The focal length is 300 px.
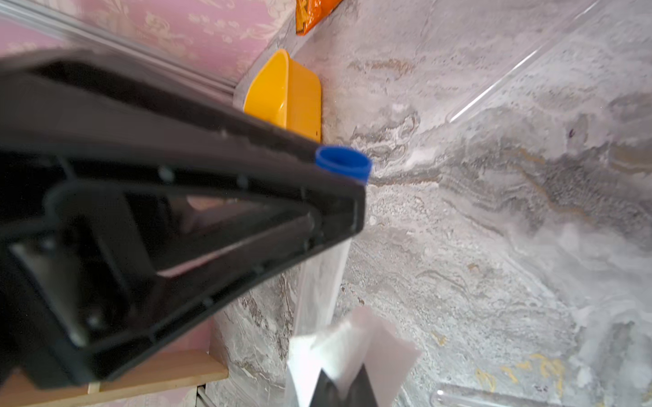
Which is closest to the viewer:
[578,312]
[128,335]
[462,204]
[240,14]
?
[128,335]

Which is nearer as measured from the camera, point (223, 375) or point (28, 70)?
point (28, 70)

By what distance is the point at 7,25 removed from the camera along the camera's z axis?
630 mm

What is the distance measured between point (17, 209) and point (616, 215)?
0.247m

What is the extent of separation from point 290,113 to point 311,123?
1.56 inches

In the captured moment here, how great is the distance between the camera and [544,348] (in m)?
0.187

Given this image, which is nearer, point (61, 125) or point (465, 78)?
point (61, 125)

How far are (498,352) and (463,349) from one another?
0.088 feet

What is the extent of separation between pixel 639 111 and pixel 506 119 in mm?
74

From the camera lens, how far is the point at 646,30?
168 millimetres

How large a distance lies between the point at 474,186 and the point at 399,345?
178 mm

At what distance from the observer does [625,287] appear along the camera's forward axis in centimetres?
16.0

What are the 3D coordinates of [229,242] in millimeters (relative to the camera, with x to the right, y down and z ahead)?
(-33, 13, 107)

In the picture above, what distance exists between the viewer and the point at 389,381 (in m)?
0.095

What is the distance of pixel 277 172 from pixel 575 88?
22.1 centimetres

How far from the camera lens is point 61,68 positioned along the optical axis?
7.8cm

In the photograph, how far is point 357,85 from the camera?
38.6cm

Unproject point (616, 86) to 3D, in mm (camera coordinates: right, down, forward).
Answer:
(173, -65, 175)

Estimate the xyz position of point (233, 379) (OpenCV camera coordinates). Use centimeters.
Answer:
(-17.3, 31.0, 57.9)

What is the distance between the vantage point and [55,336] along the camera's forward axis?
0.068 meters

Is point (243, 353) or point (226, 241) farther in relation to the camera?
point (243, 353)

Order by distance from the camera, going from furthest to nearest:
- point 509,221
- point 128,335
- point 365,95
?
point 365,95
point 509,221
point 128,335

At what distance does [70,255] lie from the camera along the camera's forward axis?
0.218ft
